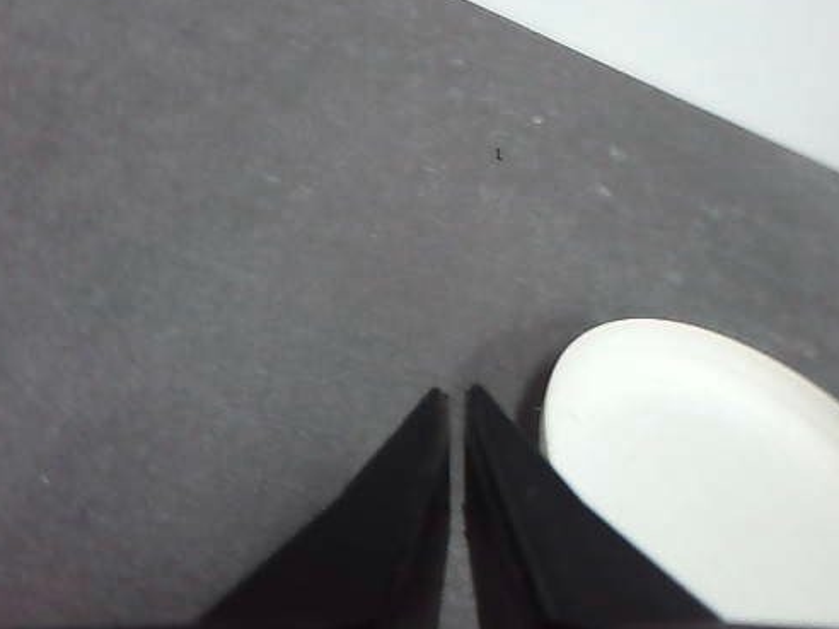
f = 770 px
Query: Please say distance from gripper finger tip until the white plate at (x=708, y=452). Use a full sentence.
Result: Measured from the fingertips, the white plate at (x=708, y=452) is 245 mm away.
